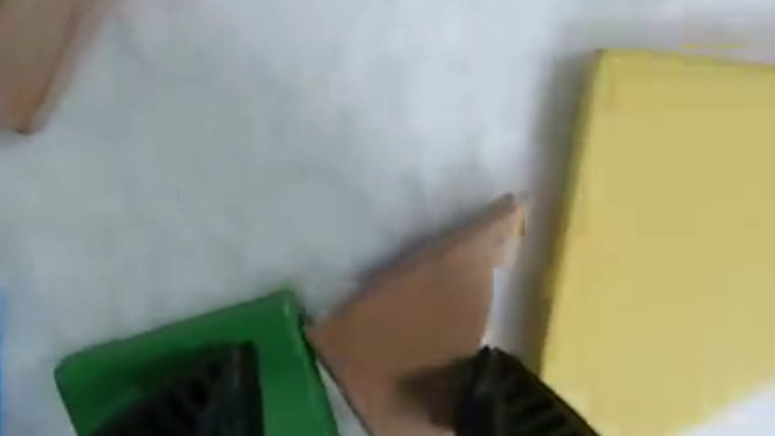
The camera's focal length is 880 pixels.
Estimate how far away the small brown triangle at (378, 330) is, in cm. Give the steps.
Physical size ≈ 2.0 cm
Opposite edges: (326, 314), (468, 358)
Size in pixels = √((468 - 326)² + (358 - 314)²) = 149 px
Distance from the camera = focal length · physical size / size in pixels = 880 · 2.0 / 149 = 11.8 cm
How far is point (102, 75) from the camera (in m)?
0.119
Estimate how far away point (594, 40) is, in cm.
11.5
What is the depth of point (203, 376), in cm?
11.4
